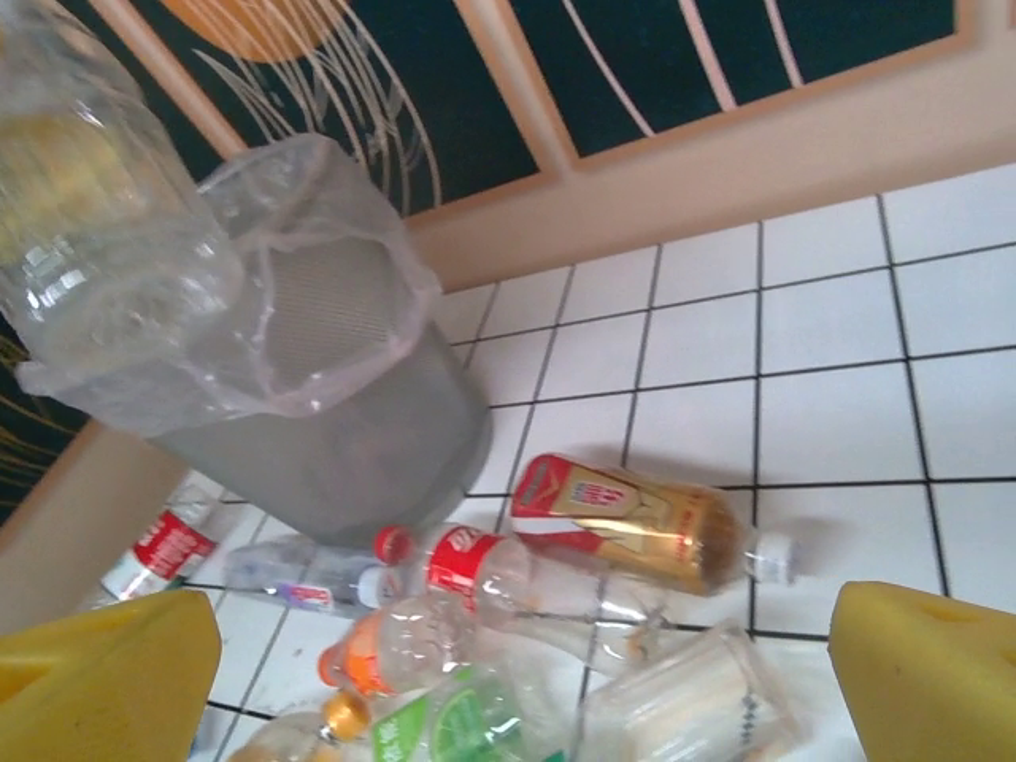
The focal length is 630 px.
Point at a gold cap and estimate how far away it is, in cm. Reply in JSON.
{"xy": [343, 713], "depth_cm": 41.2}
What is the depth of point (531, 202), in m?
0.668
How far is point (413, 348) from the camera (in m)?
0.447
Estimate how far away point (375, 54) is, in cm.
58.4
